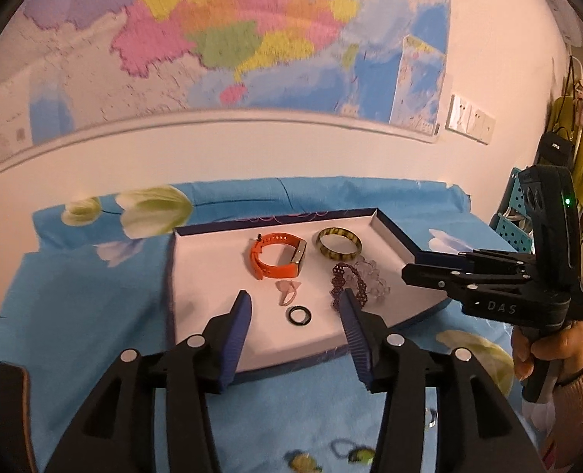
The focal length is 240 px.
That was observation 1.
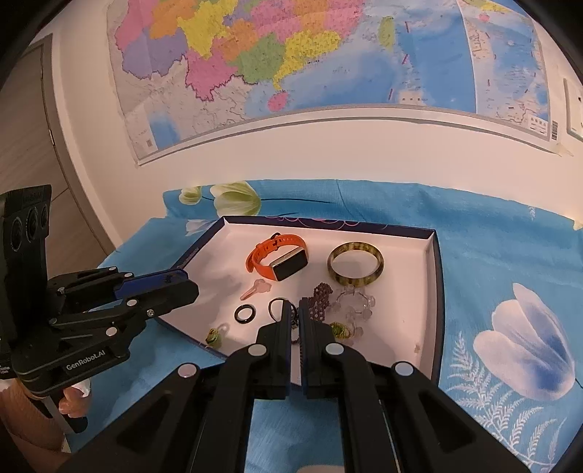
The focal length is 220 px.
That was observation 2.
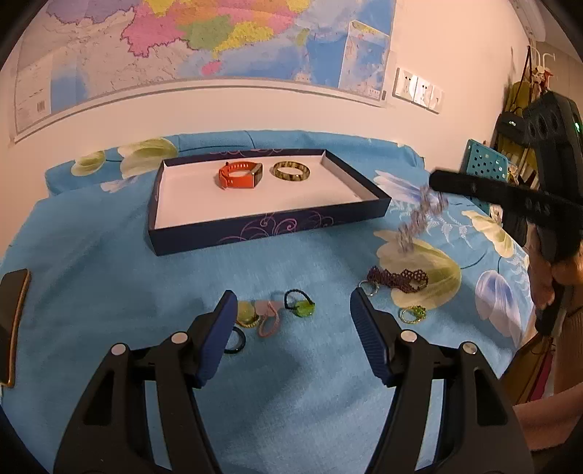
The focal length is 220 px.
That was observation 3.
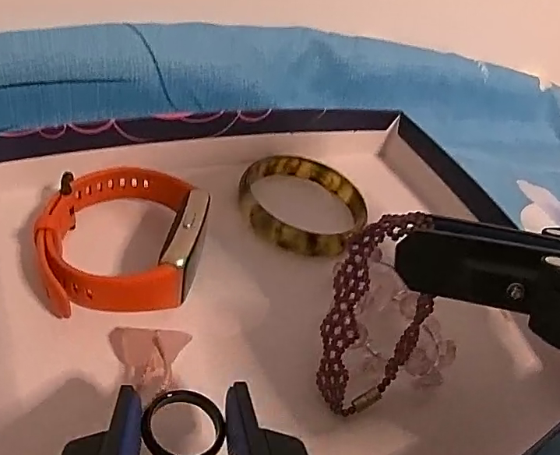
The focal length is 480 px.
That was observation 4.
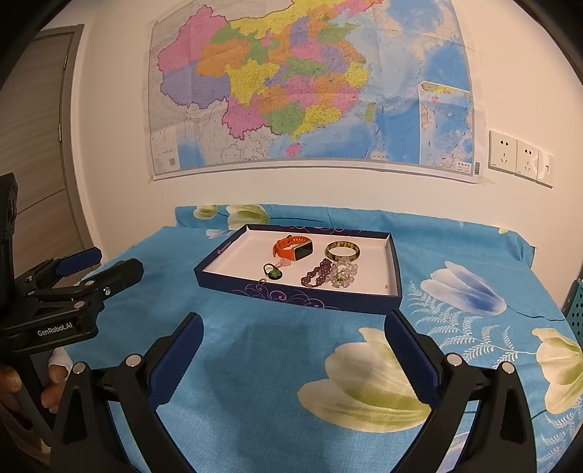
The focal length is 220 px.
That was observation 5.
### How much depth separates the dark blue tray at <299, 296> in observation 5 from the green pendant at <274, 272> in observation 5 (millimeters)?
69 millimetres

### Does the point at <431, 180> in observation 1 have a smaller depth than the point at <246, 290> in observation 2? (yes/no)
No

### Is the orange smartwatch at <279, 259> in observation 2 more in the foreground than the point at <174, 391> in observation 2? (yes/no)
No

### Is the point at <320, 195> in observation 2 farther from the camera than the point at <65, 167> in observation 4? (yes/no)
Yes

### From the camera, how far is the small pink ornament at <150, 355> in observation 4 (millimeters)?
145 millimetres

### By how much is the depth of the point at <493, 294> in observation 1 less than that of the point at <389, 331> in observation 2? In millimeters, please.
68 millimetres

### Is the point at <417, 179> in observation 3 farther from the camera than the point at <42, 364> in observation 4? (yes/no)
Yes

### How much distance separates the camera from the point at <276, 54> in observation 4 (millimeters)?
297 millimetres

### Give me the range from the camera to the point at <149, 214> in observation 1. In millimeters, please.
310 millimetres

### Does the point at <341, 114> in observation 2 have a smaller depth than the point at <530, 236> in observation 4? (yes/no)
No

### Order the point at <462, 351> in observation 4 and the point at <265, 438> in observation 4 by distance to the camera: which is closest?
The point at <265, 438> in observation 4

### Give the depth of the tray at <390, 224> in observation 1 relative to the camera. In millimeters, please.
333 millimetres

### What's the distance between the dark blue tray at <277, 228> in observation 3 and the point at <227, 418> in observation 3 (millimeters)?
182 millimetres

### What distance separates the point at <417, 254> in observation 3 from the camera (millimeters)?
247 millimetres

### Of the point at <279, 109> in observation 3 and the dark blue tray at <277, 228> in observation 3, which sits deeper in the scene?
The point at <279, 109> in observation 3

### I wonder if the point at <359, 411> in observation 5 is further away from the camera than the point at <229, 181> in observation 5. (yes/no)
No

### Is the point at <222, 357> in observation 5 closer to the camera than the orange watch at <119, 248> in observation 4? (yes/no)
No

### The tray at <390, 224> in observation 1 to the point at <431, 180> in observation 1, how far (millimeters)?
280 millimetres

